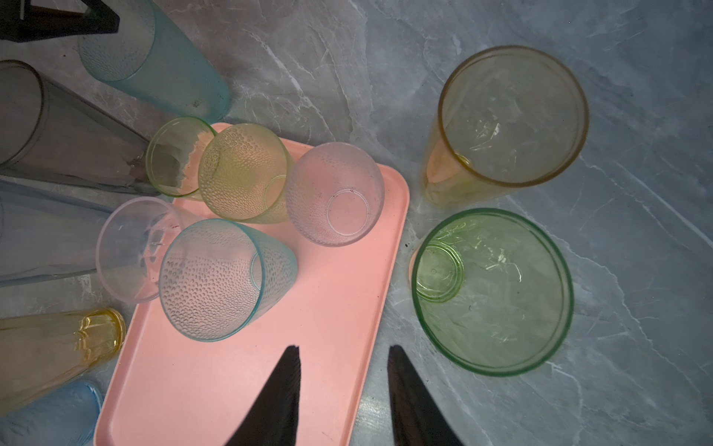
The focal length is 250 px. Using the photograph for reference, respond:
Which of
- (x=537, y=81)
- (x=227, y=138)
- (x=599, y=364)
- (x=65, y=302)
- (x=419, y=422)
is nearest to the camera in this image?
(x=419, y=422)

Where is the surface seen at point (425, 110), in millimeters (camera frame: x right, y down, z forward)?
(91, -119, 298)

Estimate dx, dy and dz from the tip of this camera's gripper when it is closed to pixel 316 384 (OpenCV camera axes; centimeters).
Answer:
(-3.6, 11.6, 17.3)

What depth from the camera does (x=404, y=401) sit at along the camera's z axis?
0.070 m

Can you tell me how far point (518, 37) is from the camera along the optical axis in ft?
0.981

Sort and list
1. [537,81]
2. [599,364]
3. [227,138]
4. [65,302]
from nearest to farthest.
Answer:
[537,81]
[227,138]
[599,364]
[65,302]

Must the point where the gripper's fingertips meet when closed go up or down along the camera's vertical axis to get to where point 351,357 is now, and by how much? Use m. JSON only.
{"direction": "down", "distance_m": 0.089}

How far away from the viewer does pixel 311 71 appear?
1.049ft

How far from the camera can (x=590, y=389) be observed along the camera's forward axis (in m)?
0.245

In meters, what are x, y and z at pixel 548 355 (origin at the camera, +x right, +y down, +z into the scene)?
(0.103, 0.066, 0.129)

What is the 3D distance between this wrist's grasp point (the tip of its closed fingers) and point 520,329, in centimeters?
11.5

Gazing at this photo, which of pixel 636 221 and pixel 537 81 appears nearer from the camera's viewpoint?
pixel 537 81

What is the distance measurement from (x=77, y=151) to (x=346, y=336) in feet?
0.953

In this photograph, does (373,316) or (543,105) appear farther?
(373,316)

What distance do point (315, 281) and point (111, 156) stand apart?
0.229 metres

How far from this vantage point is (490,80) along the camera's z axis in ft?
0.510

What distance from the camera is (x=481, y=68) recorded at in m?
0.155

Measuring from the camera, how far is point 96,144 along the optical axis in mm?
223

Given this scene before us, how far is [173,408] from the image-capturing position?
0.281 meters

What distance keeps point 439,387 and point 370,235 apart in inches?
6.40

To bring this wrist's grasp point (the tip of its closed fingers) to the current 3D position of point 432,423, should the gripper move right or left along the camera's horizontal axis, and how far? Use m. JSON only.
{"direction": "right", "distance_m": 0.020}

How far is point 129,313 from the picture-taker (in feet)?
0.999

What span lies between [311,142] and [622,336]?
0.378 metres

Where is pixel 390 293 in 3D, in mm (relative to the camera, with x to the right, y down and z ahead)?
(46, 78, 276)

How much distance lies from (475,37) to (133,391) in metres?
0.562

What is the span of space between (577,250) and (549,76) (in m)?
0.198
